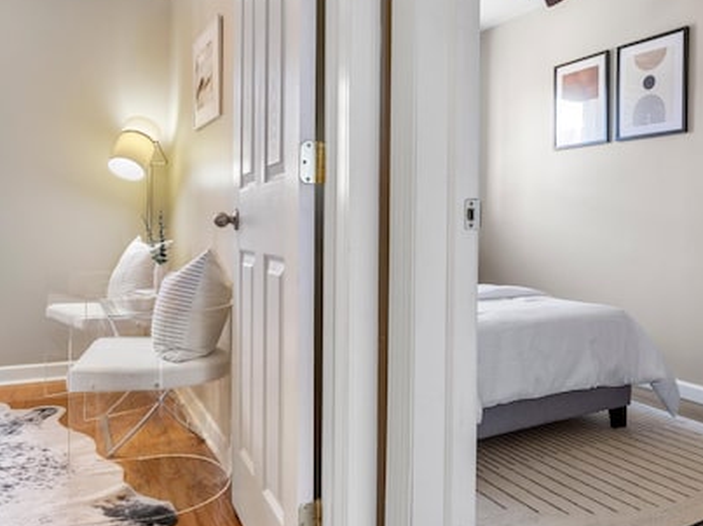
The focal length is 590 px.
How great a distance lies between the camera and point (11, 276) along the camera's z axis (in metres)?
3.63

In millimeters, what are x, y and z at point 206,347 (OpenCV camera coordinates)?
(-527, 307, 2222)

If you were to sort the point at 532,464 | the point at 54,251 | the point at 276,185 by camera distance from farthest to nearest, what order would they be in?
the point at 54,251
the point at 532,464
the point at 276,185

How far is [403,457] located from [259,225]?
79 cm

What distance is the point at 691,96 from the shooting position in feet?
10.3

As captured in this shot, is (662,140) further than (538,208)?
No

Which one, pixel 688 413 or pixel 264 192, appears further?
pixel 688 413

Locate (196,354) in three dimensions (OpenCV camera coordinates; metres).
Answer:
(-0.56, 0.33, 2.19)

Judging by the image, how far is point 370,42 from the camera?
1.20 meters

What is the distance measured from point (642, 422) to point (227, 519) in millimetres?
2088

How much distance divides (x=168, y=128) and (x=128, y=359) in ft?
6.61

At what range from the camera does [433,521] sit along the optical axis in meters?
1.18

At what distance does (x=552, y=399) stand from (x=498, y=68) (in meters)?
2.90

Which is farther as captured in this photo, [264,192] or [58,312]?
[58,312]

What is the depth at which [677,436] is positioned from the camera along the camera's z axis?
272cm

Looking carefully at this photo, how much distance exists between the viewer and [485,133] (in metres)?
4.67

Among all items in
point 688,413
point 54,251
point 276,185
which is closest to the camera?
point 276,185

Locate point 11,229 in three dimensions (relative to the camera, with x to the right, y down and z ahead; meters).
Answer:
(-2.01, -0.21, 3.62)

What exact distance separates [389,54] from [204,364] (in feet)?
4.60

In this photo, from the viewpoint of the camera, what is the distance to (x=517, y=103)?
14.3 ft

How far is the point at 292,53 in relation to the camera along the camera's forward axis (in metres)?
1.36

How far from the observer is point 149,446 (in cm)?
265

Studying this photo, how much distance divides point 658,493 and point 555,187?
93.7 inches
